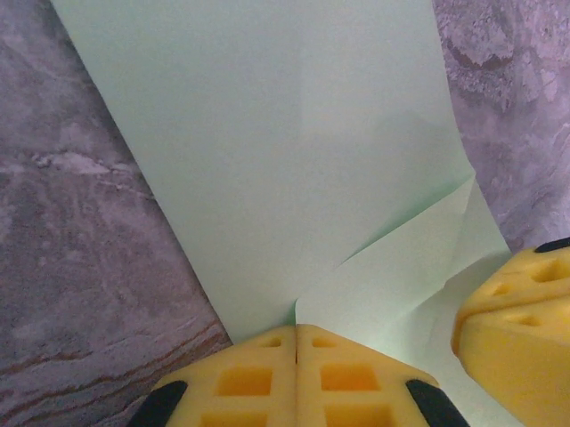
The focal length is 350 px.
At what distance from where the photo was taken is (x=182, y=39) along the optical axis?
0.228 feet

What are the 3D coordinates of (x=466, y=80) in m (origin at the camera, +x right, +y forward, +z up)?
(0.061, 0.119, 0.046)

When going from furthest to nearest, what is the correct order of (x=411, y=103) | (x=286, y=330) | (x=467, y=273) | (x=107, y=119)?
(x=467, y=273) > (x=411, y=103) > (x=286, y=330) > (x=107, y=119)

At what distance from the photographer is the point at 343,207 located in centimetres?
9.8

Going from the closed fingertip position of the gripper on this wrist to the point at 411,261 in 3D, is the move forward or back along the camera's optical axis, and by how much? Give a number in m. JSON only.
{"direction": "forward", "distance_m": 0.020}

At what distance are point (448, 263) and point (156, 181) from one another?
0.332 feet

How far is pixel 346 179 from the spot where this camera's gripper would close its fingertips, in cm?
4.7

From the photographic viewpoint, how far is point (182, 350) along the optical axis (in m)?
0.079

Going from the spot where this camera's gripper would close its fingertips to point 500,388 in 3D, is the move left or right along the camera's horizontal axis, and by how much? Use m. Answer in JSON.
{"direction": "right", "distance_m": 0.049}

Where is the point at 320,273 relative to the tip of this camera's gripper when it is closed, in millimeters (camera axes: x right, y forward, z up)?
(7, 3, 19)

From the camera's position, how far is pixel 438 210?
0.119m

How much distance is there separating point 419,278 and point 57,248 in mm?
101

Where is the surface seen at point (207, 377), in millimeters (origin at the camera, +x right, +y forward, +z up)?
(-15, 65, -31)

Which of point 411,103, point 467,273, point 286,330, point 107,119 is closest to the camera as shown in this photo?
point 107,119

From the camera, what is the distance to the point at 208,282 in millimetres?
80

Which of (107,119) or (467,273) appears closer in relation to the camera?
(107,119)

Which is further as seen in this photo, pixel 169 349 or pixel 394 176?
pixel 394 176

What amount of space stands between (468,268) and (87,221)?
12.4 centimetres

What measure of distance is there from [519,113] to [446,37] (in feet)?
0.178

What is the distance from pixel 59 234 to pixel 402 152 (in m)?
0.091

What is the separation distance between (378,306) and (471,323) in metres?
0.027

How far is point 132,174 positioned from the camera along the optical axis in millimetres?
68

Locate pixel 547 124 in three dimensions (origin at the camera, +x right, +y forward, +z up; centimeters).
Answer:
(11.5, 15.3, 4.0)

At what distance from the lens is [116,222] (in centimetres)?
6.8

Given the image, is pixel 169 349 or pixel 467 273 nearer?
pixel 169 349

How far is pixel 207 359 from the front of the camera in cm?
7.1

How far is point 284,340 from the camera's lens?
3.15 inches
